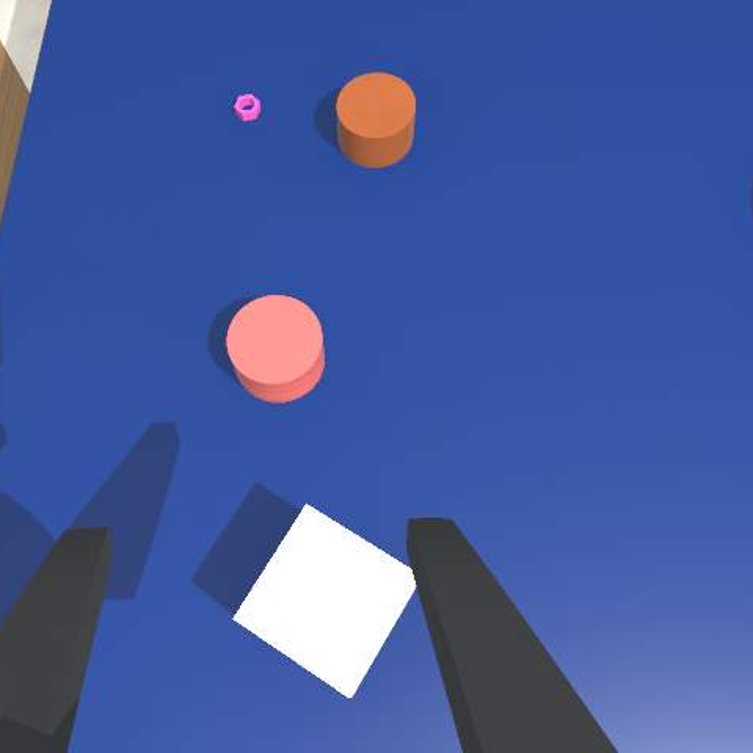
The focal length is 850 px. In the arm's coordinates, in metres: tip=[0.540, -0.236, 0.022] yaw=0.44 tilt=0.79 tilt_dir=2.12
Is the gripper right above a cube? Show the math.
Cube: at (328, 600)
Going straight down, the gripper lands at: (304, 604)
Offset right in the image ≈ 0.008 m
Offset up in the image ≈ 0.001 m
Image right, in the arm's axes = (cos(yaw), sin(yaw)) = (cos(0.44), sin(0.44)) = (0.905, 0.426)
Image up, in the arm's axes = (-sin(yaw), cos(yaw)) = (-0.426, 0.905)
Move = offset right · image right + offset up · image up = 0.008 · (0.905, 0.426) + 0.001 · (-0.426, 0.905) = (0.007, 0.004) m
New position = tip + move = (0.540, -0.236) + (0.007, 0.004) = (0.547, -0.232) m
Length of the move = √(0.007² + 0.004²) = 0.008 m
Lined up (within 0.02 m)? 0.008 < 0.02, so yes
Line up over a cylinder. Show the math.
Cylinder: at (276, 349)
Going straight down, the gripper lands at: (304, 604)
Offset right in the image ≈ -0.007 m
Offset up in the image ≈ 0.093 m
Image right, in the arm's axes = (cos(yaw), sin(yaw)) = (cos(0.44), sin(0.44)) = (0.905, 0.426)
Image up, in the arm's axes = (-sin(yaw), cos(yaw)) = (-0.426, 0.905)
Move = offset right · image right + offset up · image up = -0.007 · (0.905, 0.426) + 0.093 · (-0.426, 0.905) = (-0.046, 0.081) m
New position = tip + move = (0.540, -0.236) + (-0.046, 0.081) = (0.494, -0.155) m
Length of the move = √((-0.046)² + 0.081²) = 0.093 m
Lined up already (within 0.02 m)? 0.093 ≥ 0.02, so no
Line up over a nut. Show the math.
Nut: at (245, 102)
Going straight down, the gripper lands at: (304, 604)
Offset right in the image ≈ -0.020 m
Offset up in the image ≈ 0.218 m
Image right, in the arm's axes = (cos(yaw), sin(yaw)) = (cos(0.44), sin(0.44)) = (0.905, 0.426)
Image up, in the arm's axes = (-sin(yaw), cos(yaw)) = (-0.426, 0.905)
Move = offset right · image right + offset up · image up = -0.020 · (0.905, 0.426) + 0.218 · (-0.426, 0.905) = (-0.111, 0.189) m
New position = tip + move = (0.540, -0.236) + (-0.111, 0.189) = (0.429, -0.047) m
Length of the move = √((-0.111)² + 0.189²) = 0.219 m
Lined up already (within 0.02 m)? 0.219 ≥ 0.02, so no
